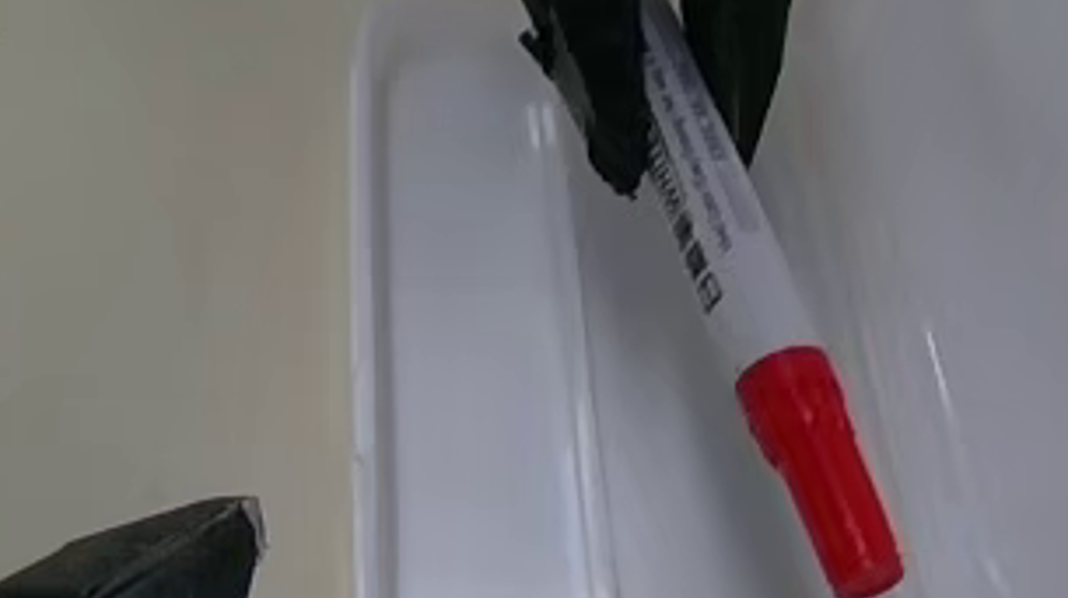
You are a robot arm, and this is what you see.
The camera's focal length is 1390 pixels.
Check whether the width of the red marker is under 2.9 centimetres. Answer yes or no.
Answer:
yes
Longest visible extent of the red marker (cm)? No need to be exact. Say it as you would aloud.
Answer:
eight centimetres
